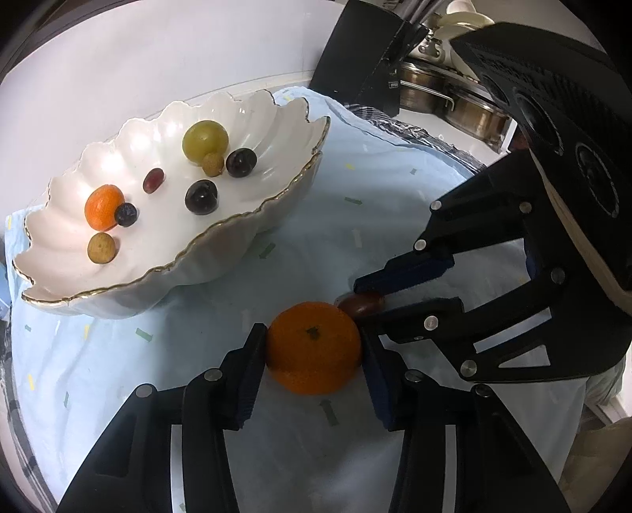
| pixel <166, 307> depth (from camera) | 5.3 inches. |
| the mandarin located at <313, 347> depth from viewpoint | 3.8 inches. |
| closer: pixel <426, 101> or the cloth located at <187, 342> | The cloth located at <187, 342>. |
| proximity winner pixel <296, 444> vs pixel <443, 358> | Pixel <296, 444>. |
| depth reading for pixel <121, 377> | 4.0 inches. |
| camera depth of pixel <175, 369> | 4.5 inches. |
